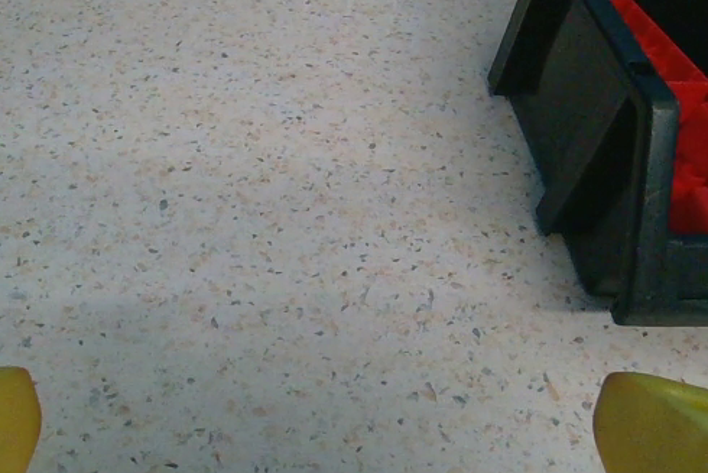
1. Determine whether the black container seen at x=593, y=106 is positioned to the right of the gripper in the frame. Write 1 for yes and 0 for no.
1
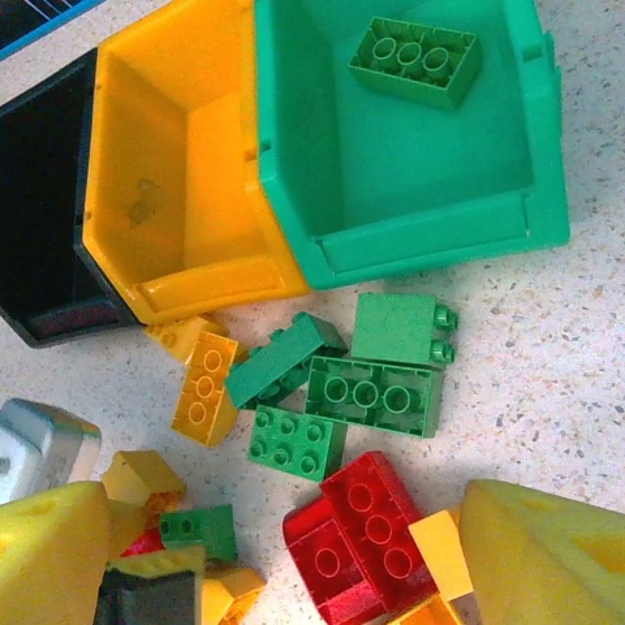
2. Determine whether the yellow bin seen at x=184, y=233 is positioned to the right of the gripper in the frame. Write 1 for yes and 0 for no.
0
